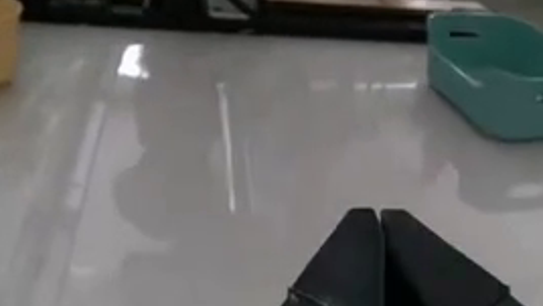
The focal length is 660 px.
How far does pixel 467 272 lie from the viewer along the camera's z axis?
3.17 inches

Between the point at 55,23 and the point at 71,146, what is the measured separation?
0.251 m

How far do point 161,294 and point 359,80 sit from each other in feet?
1.074

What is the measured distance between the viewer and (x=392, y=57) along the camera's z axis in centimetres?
65.6

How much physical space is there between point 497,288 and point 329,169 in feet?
1.265

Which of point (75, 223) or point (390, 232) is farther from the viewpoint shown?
point (75, 223)

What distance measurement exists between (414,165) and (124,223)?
8.27 inches

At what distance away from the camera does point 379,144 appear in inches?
19.55

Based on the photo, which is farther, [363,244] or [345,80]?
[345,80]

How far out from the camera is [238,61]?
618 mm

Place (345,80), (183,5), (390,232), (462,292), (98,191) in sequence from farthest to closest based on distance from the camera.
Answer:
1. (183,5)
2. (345,80)
3. (98,191)
4. (390,232)
5. (462,292)

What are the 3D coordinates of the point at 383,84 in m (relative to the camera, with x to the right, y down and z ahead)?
(0.103, -0.063, 0.598)

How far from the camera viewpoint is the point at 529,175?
18.68 inches

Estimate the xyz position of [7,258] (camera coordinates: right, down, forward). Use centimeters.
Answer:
(-13.9, 5.5, 35.7)

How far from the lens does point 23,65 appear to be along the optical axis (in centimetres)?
57.0

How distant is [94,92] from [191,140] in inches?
4.33

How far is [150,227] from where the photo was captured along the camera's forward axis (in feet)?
1.276

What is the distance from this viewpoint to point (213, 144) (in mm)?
477

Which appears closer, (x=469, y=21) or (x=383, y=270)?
(x=383, y=270)

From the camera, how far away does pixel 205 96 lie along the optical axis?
54.7cm

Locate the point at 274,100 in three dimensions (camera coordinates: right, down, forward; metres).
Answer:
(0.003, -0.044, 0.549)

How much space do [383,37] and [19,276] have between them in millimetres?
470

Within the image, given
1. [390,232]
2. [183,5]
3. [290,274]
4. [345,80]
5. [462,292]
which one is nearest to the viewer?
[462,292]
